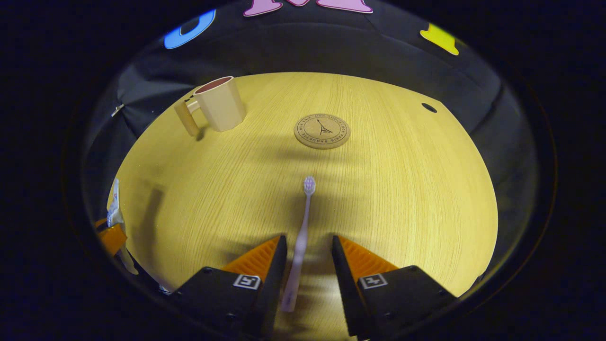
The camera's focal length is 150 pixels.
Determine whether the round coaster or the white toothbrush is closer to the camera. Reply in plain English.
Of the round coaster and the white toothbrush, the lower depth value goes to the white toothbrush.

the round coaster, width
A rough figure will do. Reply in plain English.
The span of the round coaster from edge to edge is 0.09 m.

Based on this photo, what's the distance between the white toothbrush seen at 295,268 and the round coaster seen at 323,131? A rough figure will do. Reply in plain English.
The direct distance between the white toothbrush seen at 295,268 and the round coaster seen at 323,131 works out to 0.22 m.

